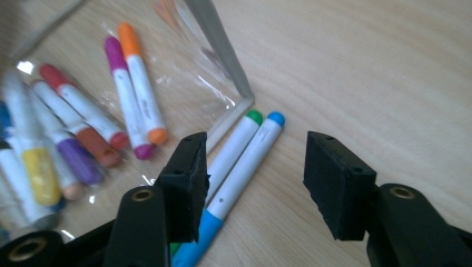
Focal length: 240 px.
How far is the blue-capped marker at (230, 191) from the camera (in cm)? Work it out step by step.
Real span: about 1.4 cm
Opposite edges: (221, 186), (237, 196)
Span in the image = sqrt((237 - 221)^2 + (196 - 186)^2) = 19 px
Depth = focal length * real span / span in the image = 240 * 1.4 / 19 = 17.7 cm
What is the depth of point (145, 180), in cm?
20.1
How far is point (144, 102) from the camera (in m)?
0.203
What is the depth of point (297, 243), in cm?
16.9
